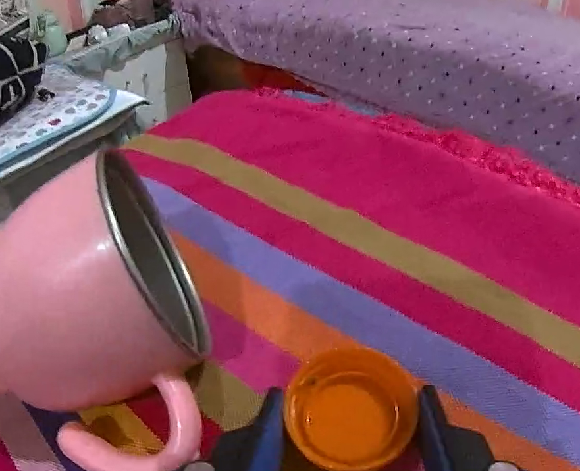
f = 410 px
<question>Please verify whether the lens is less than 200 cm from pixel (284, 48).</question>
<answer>yes</answer>
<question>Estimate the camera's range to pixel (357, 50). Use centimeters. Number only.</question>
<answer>83.3</answer>
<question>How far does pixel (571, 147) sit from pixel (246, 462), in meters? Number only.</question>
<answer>0.763</answer>
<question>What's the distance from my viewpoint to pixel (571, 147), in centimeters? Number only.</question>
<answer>59.8</answer>
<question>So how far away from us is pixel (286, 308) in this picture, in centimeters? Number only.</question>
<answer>14.9</answer>
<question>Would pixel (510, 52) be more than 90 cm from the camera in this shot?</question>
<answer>no</answer>
